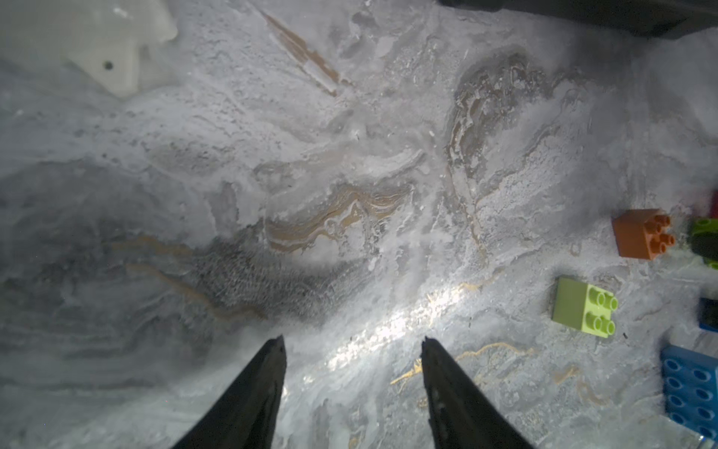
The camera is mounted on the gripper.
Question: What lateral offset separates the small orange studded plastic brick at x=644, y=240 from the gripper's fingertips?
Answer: right: 23.6 cm

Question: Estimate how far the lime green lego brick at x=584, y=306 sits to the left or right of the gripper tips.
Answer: right: 16.2 cm

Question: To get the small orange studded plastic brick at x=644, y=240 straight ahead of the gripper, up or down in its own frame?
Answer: down

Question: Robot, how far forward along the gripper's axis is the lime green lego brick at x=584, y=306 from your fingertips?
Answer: 6.7 cm

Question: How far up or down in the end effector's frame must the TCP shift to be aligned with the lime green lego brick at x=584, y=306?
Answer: down: 4.6 cm

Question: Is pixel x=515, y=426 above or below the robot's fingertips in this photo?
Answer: below

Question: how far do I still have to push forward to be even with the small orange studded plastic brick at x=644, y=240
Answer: 10.9 cm

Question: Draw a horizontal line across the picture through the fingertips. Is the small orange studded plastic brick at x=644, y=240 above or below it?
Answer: above

